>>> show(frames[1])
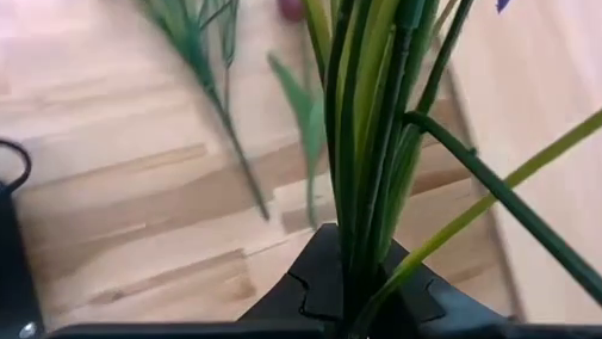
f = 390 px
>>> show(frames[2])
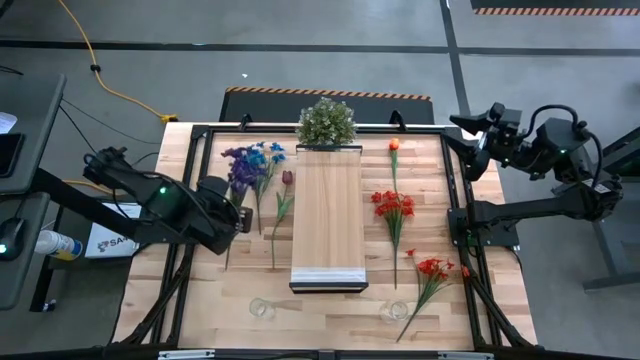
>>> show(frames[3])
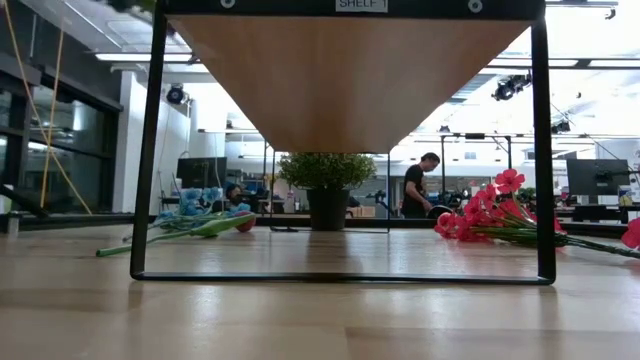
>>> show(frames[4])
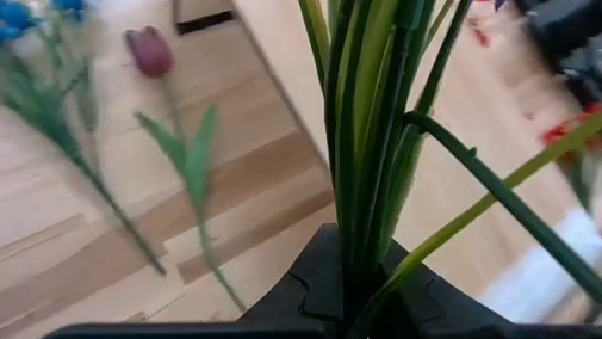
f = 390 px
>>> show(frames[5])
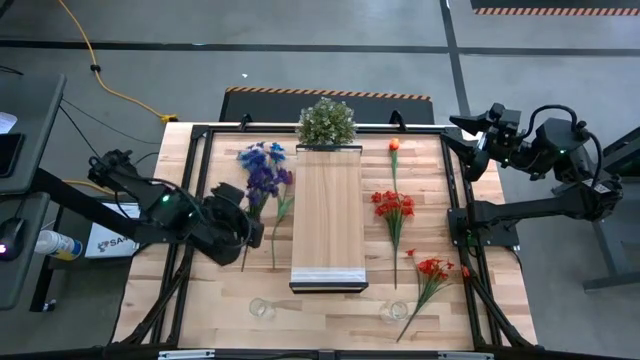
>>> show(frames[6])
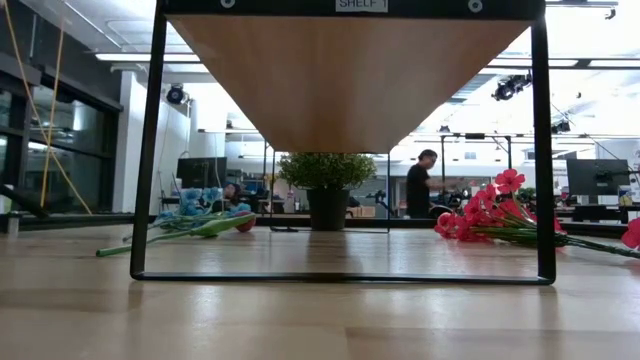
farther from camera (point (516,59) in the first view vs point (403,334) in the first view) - point (516,59) in the first view
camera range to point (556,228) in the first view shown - 25 centimetres
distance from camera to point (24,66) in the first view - 32 centimetres
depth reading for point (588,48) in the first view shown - 27 centimetres
